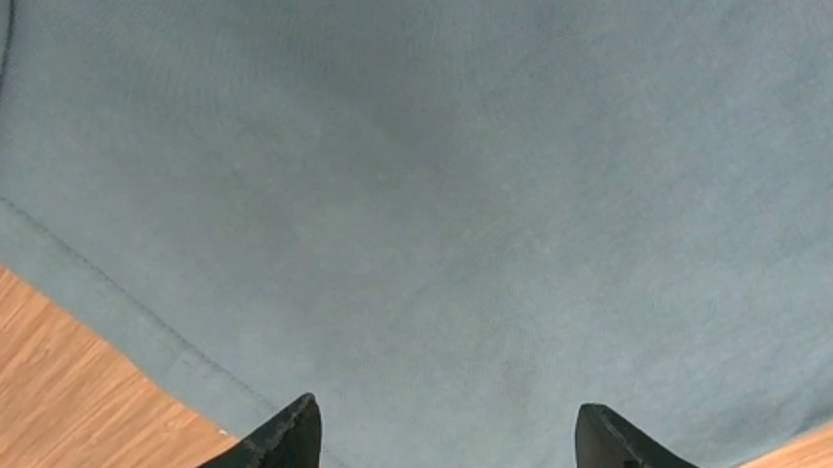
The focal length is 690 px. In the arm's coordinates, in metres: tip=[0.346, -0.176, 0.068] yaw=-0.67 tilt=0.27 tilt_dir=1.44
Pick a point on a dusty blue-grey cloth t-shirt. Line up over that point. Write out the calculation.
Dusty blue-grey cloth t-shirt: pixel (456, 169)
Where the gripper would land: (481, 276)
Error right in the image ≈ -0.006 m
Error up in the image ≈ 0.032 m
Image right, in the arm's axes = (cos(yaw), sin(yaw)) = (cos(-0.67), sin(-0.67)) = (0.784, -0.621)
Image up, in the arm's axes = (-sin(yaw), cos(yaw)) = (0.621, 0.784)
Move = error right × image right + error up × image up = -0.006 × (0.784, -0.621) + 0.032 × (0.621, 0.784) = (0.015, 0.029) m
New position = tip + move = (0.346, -0.176) + (0.015, 0.029) = (0.361, -0.147) m
Distance to move = √(0.015² + 0.029²) = 0.033 m
Lined up already (within 0.02 m)? 0.033 ≥ 0.02, so no
